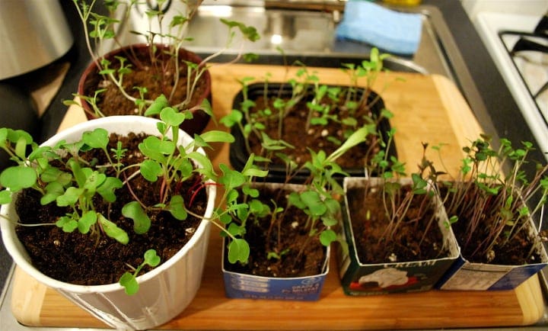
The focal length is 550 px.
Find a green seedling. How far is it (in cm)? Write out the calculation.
Position in the image: (132, 277)
Endpoints: (124, 289), (155, 251)
Apparent span = sqrt((155 - 124)^2 + (289 - 251)^2) = 49 px
Real span ≈ 3.0 cm
Distance from the camera = focal length * real span / apparent span = 550 * 3.0 / 49 = 33.7 cm
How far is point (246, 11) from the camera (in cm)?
70.4
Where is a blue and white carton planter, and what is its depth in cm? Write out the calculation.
Position in the image: (275, 283)
Endpoints: (229, 297), (322, 246)
Apparent span = sqrt((322 - 229)^2 + (297 - 246)^2) = 106 px
Real span ≈ 8.2 cm
Distance from the camera = focal length * real span / apparent span = 550 * 8.2 / 106 = 42.5 cm
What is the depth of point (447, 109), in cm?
59.4
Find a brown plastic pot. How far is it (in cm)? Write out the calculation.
Position in the image: (143, 49)
Endpoints: (84, 71), (210, 95)
Apparent span = sqrt((210 - 84)^2 + (95 - 71)^2) = 128 px
Real span ≈ 11.5 cm
Distance from the camera = focal length * real span / apparent span = 550 * 11.5 / 128 = 49.4 cm
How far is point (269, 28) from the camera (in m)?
0.69
